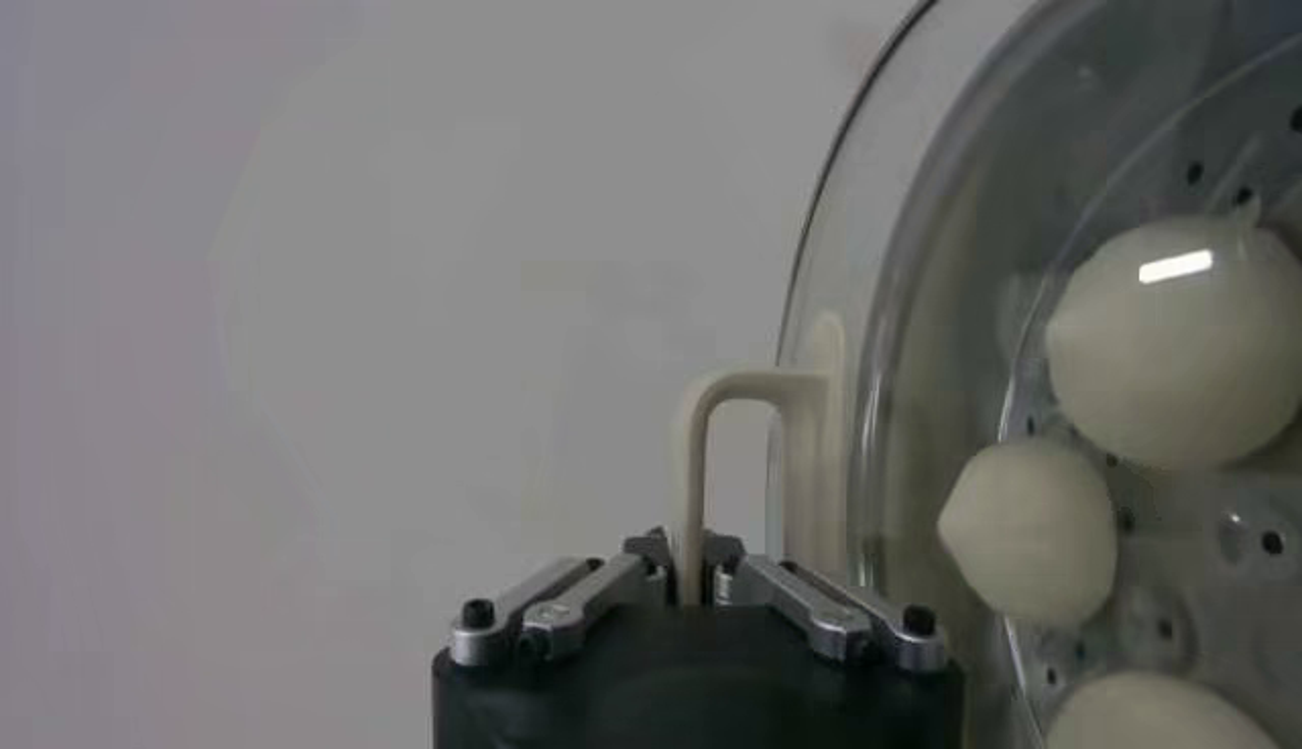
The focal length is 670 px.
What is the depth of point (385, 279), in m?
0.52
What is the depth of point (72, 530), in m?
0.48
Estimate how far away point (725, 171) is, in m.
0.54
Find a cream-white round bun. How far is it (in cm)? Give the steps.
Position in the image: (1028, 526)
Opposite edges: (997, 609), (1075, 452)
Size in pixels = √((1075 - 997)² + (609 - 452)²) = 175 px
Actual size ≈ 6.4 cm
Distance = focal length · actual size / size in pixels = 670 · 6.4 / 175 = 24.5 cm
